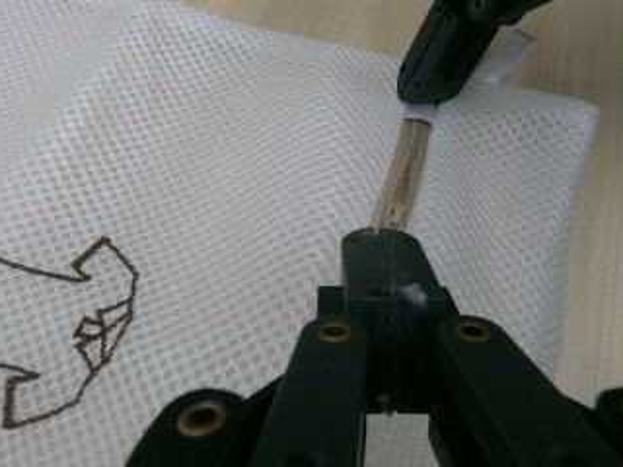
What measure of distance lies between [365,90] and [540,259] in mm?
103

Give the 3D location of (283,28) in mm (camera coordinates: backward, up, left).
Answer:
(-216, 104, 14)

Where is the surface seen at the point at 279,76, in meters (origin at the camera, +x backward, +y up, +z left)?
(-0.195, 0.072, 0.014)

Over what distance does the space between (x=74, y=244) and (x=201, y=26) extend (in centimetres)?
11.8

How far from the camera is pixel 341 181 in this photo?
0.172 m

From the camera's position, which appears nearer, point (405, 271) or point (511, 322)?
point (405, 271)

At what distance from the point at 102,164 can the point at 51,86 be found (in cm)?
5.1

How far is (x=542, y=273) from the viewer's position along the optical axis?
151mm

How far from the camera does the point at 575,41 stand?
21.3cm

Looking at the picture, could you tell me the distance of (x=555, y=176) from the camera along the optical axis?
166 mm

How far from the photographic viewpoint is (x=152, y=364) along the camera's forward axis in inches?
5.66

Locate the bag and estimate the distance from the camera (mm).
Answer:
(222, 146), 180 mm

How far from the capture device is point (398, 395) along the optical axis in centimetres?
7.8

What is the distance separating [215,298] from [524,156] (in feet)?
0.447

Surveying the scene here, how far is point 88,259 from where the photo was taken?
0.522 ft

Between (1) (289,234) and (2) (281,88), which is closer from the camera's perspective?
(1) (289,234)

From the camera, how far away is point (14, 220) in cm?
16.3
